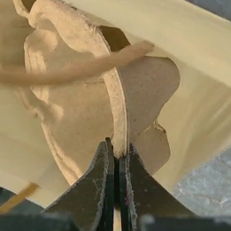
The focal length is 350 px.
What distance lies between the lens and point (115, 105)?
126 mm

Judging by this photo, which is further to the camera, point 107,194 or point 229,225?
point 107,194

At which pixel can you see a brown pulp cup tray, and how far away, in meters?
(67, 90), 0.201 meters

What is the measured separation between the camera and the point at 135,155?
123 millimetres

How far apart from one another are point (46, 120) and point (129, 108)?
0.100m

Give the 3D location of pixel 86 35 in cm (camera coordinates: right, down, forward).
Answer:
(-1.2, -3.2, 13.8)

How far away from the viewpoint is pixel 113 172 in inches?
4.24

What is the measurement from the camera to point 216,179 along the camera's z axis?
0.434 metres

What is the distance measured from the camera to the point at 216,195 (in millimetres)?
435

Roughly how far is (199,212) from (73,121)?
0.297 m

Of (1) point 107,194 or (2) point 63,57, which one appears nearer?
(1) point 107,194

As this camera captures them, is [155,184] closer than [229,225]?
No

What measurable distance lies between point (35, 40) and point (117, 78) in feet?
0.293

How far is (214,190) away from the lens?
0.435 meters

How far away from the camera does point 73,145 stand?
204 mm

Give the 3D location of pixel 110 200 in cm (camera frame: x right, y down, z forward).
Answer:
(-0.1, 2.1, 8.6)

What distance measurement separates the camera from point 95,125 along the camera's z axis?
0.202 metres

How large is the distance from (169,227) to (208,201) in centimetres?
43.1
